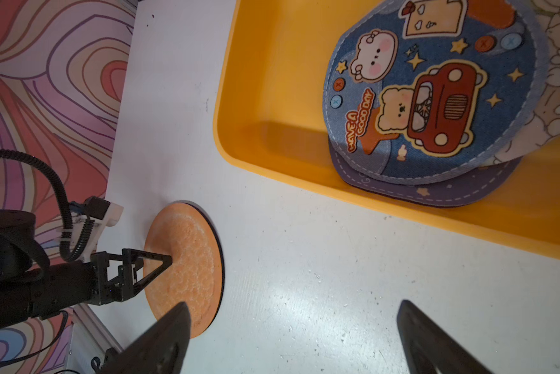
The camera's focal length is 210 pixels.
**Question:** Advance the TCP 10 in along its approach direction: would it remain short of the blue cartoon coaster at x=430, y=93?
(1) No
(2) Yes
**Answer:** 1

**Question:** Tell me how much farther the gripper must advance to line up with the yellow storage box at x=265, y=109.
(1) 10.0 in
(2) 4.8 in
**Answer:** 1

**Question:** Relative to the gripper, how far over to the left or right is the yellow storage box at x=265, y=109?
(1) 2.0 in to the right
(2) 2.0 in to the left
**Answer:** 2

**Question:** Which direction, left or right, aligns the end effector with the blue cartoon coaster at x=430, y=93?
(1) left
(2) right
**Answer:** 2

